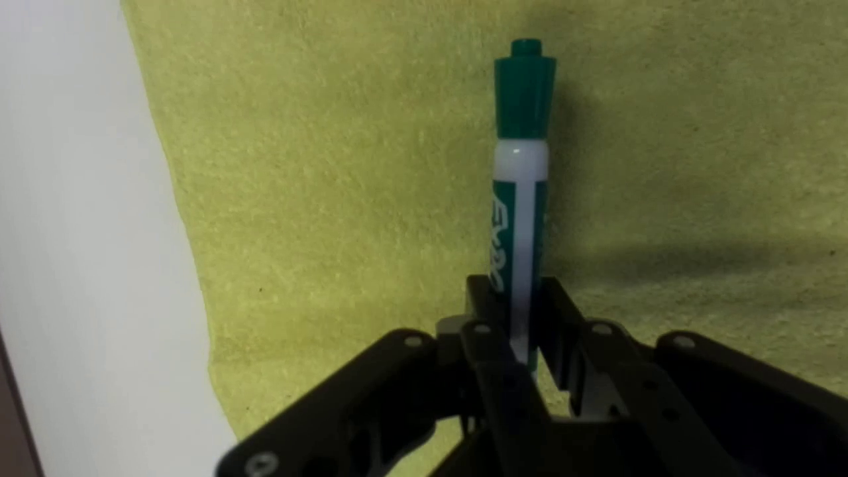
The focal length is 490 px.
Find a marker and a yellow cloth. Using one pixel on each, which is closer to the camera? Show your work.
Marker: pixel (525, 70), depth ≈ 14.4 cm
Yellow cloth: pixel (322, 98), depth ≈ 20.1 cm
Compare the depths: 14.4 < 20.1
Closer to the camera: marker
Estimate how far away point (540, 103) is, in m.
0.148
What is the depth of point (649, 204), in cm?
17.6
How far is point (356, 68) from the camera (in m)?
0.195
